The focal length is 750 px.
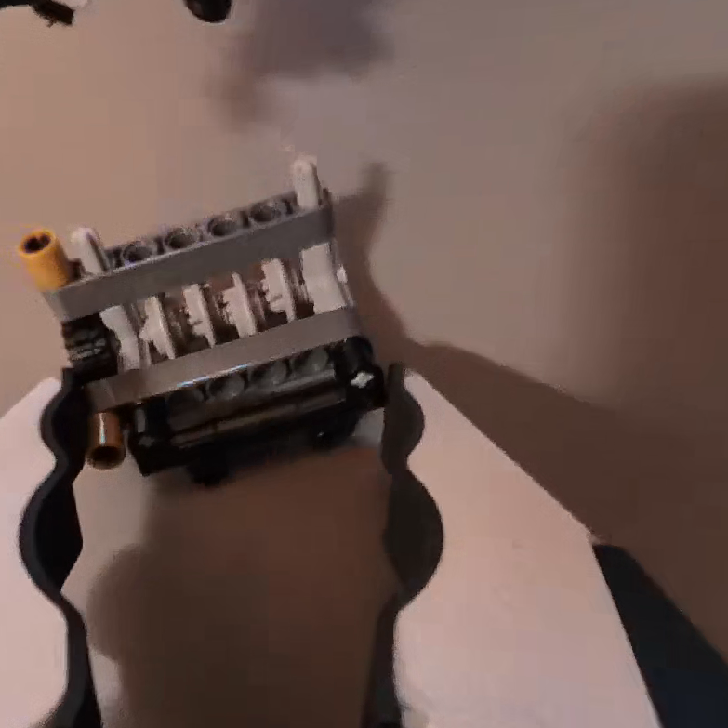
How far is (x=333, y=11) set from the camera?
184 millimetres

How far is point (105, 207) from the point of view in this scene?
168 millimetres

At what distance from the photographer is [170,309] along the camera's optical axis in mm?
138

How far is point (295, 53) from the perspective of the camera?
0.592ft

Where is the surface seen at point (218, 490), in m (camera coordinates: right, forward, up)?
(-0.030, 0.149, -0.026)

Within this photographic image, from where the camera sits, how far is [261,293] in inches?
5.65

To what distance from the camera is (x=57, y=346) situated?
0.16 meters

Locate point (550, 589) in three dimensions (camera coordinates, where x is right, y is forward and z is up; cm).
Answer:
(2.0, 8.7, -2.6)

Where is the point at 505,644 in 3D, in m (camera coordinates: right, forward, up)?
(0.014, 0.079, -0.029)

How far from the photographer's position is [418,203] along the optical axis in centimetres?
17.0

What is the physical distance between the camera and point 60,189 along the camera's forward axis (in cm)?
16.9

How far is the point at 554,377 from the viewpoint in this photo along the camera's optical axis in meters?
0.16
